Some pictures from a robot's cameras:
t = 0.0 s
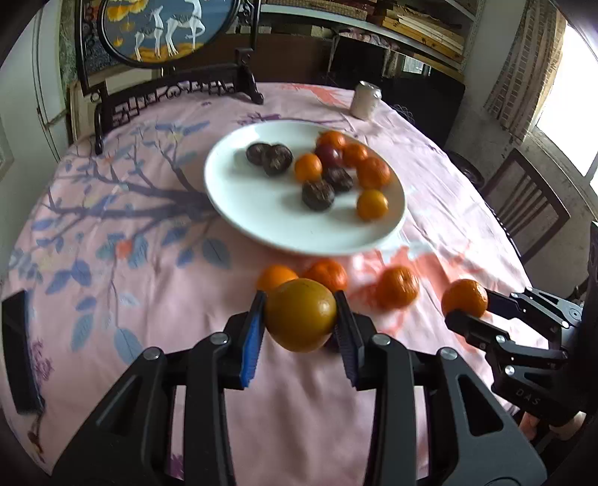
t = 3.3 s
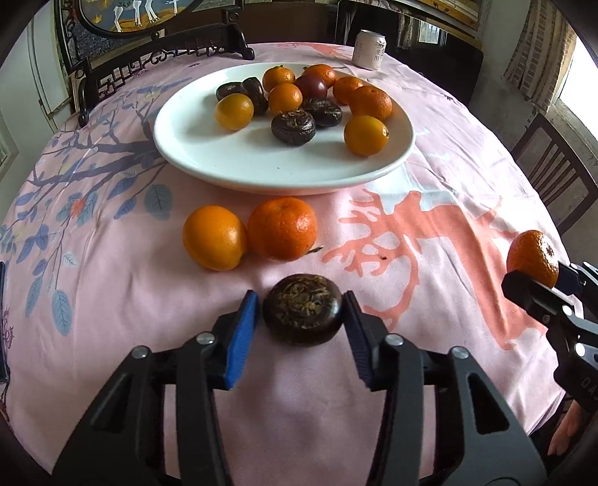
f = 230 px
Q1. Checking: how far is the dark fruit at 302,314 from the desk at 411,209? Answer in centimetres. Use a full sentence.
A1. A straight line from the dark fruit at 302,314 to the desk at 411,209 would be 12.6 centimetres long.

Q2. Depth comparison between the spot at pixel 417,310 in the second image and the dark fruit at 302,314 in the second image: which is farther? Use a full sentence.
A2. Of the pair the spot at pixel 417,310 in the second image and the dark fruit at 302,314 in the second image, the one farther out is the spot at pixel 417,310 in the second image.

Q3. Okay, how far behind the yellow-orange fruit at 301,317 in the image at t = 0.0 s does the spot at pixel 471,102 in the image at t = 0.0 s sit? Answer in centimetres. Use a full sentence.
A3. Seen from the camera, the spot at pixel 471,102 in the image at t = 0.0 s lies further off than the yellow-orange fruit at 301,317 in the image at t = 0.0 s by about 92.2 centimetres.

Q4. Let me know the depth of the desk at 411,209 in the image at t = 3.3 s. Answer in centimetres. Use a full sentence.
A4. The camera depth at the desk at 411,209 in the image at t = 3.3 s is 17.0 centimetres.

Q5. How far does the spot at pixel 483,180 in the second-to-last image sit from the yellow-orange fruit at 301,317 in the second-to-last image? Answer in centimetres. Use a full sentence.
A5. From the yellow-orange fruit at 301,317 in the second-to-last image to the spot at pixel 483,180 in the second-to-last image it is 160.3 centimetres.

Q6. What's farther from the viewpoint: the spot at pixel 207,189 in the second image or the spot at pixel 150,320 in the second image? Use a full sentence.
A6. Of the two, the spot at pixel 207,189 in the second image and the spot at pixel 150,320 in the second image, the farther is the spot at pixel 207,189 in the second image.

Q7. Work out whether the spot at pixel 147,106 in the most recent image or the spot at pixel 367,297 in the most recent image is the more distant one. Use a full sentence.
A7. Comparing how far the spot at pixel 147,106 in the most recent image and the spot at pixel 367,297 in the most recent image are from the camera, the farther is the spot at pixel 147,106 in the most recent image.

